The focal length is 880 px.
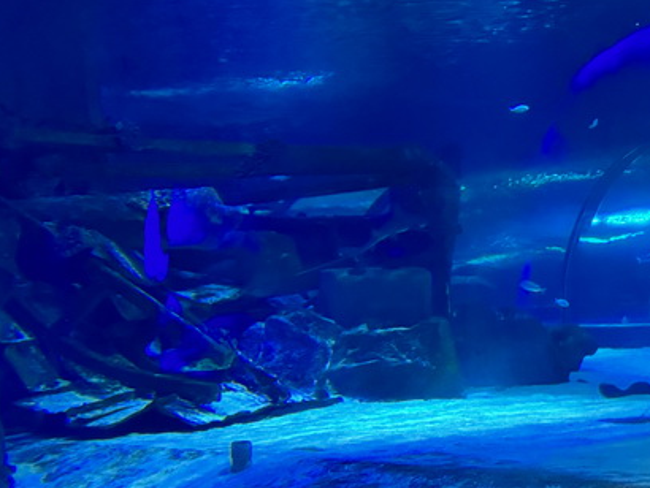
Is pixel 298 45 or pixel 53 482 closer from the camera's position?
pixel 53 482

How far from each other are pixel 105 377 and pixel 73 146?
287 centimetres

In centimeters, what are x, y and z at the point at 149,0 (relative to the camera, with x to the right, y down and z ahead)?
(-291, -396, 1461)

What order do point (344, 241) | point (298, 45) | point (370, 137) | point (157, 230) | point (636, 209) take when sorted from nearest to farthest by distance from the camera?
point (157, 230) < point (344, 241) < point (298, 45) < point (370, 137) < point (636, 209)

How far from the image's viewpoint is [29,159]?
9947 mm

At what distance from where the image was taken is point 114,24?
51.1ft

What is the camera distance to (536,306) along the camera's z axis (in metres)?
35.5

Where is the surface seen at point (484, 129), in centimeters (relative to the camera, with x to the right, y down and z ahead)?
(435, -315, 2591)

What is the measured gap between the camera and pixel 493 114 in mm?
24621

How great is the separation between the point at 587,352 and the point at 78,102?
11048mm

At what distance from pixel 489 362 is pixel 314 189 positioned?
4065mm

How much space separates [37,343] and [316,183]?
6727 millimetres

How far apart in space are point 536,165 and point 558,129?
3871mm

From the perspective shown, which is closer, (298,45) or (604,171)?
(298,45)

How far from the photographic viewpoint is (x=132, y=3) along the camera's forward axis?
14.7 metres

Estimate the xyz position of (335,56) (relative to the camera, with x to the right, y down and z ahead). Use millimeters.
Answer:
(137, -3861, 18950)

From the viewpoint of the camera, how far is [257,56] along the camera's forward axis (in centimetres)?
1821

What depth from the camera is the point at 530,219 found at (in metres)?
32.8

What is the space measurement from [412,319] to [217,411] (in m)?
4.30

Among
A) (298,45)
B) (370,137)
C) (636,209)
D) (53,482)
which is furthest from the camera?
(636,209)

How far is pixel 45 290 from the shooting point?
390 inches

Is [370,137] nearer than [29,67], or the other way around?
[29,67]

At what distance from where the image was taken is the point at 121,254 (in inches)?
418
